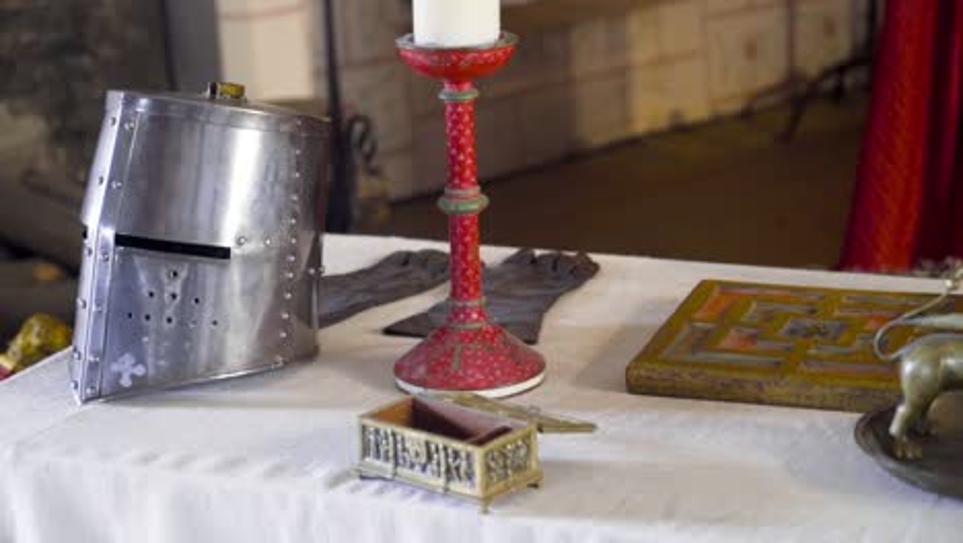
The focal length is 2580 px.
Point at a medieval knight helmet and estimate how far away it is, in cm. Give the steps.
Pixel: (198, 241)
Edges: (149, 389), (239, 89)
Apparent size = sqrt((239 - 149)^2 + (389 - 89)^2) = 313 px
Physical size ≈ 30.0 cm
Depth = focal length * physical size / apparent size = 2580 * 30.0 / 313 = 247.3 cm
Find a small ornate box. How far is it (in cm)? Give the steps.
Pixel: (457, 445)
Edges: (361, 443), (591, 430)
Apparent size = sqrt((591 - 361)^2 + (443 - 430)^2) = 230 px
Physical size ≈ 19.9 cm
Depth = focal length * physical size / apparent size = 2580 * 19.9 / 230 = 223.2 cm
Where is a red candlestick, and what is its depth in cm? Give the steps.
Pixel: (466, 202)
Edges: (457, 50), (474, 391)
Apparent size = sqrt((474 - 457)^2 + (391 - 50)^2) = 341 px
Physical size ≈ 32.6 cm
Depth = focal length * physical size / apparent size = 2580 * 32.6 / 341 = 246.7 cm
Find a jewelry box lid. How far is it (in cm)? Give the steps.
Pixel: (517, 412)
Edges: (420, 395), (593, 430)
Apparent size = sqrt((593 - 420)^2 + (430 - 395)^2) = 177 px
Physical size ≈ 16.0 cm
Depth = focal length * physical size / apparent size = 2580 * 16.0 / 177 = 233.2 cm
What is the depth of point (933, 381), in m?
2.188
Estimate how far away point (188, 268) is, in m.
2.457
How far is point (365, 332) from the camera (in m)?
2.682
